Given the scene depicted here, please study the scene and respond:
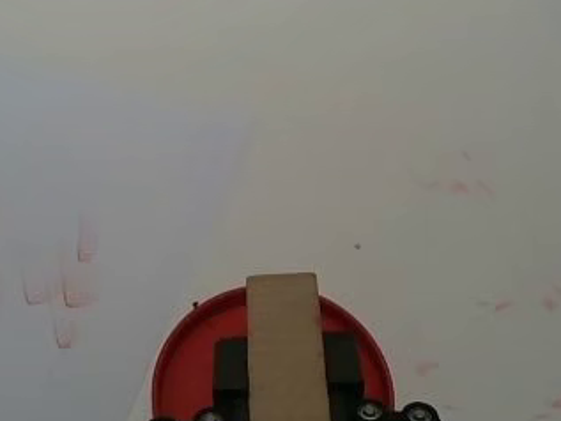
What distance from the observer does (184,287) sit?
0.718 feet

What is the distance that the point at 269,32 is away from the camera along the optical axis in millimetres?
305

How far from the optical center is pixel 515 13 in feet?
1.11

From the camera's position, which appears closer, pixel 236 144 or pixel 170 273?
pixel 170 273

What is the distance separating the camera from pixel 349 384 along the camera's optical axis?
154 mm

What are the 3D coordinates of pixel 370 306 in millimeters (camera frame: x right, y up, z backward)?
(28, -30, -222)

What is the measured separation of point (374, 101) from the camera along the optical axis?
285mm

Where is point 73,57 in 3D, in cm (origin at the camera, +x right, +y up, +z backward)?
(-8.5, 6.3, -28.0)

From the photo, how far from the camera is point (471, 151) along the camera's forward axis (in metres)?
0.27

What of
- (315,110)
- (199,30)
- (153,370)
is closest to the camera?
(153,370)

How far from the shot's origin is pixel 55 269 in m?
0.22

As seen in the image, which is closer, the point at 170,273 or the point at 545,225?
the point at 170,273

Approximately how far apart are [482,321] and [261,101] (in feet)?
0.39

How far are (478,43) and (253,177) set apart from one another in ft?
0.46

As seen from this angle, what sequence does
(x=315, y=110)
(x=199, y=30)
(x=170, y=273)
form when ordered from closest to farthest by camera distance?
(x=170, y=273)
(x=315, y=110)
(x=199, y=30)

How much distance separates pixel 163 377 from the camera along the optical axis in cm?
18.6

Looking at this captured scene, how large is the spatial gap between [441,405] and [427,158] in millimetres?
101

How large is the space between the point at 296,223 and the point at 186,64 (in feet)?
0.30

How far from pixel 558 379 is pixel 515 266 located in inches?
1.65

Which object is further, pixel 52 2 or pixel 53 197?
pixel 52 2

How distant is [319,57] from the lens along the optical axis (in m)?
0.30

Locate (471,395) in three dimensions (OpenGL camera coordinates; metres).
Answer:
(0.056, -0.054, -0.207)

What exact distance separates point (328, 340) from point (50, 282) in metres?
0.10
